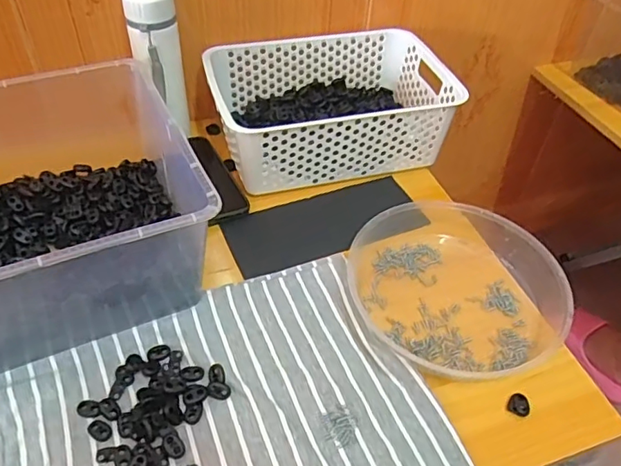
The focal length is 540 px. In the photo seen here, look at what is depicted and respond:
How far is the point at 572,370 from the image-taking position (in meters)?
0.535

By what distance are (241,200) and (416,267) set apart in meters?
0.235

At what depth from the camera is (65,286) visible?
0.534 m

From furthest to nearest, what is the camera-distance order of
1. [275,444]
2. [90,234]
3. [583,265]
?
[583,265] > [90,234] > [275,444]

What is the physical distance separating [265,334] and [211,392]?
81mm

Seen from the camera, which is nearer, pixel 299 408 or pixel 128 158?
pixel 299 408

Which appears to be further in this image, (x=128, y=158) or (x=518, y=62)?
(x=518, y=62)

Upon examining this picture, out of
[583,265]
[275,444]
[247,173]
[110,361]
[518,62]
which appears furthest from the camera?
[583,265]

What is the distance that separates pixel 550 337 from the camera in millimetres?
564

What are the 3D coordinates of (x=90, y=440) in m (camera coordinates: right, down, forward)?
(-0.189, 0.179, 0.462)

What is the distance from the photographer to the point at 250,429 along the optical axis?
0.475 metres

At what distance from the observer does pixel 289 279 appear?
59.6 centimetres

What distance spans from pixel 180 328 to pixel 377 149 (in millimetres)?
334

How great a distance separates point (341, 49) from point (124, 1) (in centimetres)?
31.2

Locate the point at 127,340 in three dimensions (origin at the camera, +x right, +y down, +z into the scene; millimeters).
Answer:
(-181, 107, 532)

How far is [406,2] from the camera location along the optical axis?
2.626 feet

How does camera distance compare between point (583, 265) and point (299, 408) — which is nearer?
point (299, 408)

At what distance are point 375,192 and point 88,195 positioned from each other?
362mm

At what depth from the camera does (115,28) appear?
678 mm

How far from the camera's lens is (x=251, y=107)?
2.601 feet

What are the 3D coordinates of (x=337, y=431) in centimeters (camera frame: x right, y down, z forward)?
(2.4, 17.7, 47.8)

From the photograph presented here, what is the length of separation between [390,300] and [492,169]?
67.7cm

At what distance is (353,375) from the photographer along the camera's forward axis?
519mm
